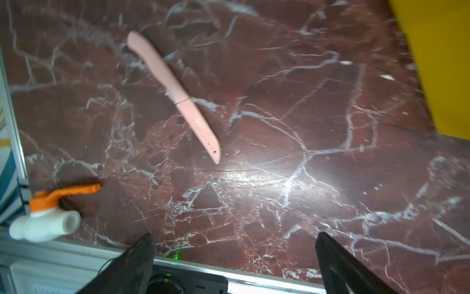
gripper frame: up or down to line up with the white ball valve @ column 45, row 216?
down
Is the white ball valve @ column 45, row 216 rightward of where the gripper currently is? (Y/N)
N
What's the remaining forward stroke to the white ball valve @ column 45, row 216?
roughly 10.2 cm
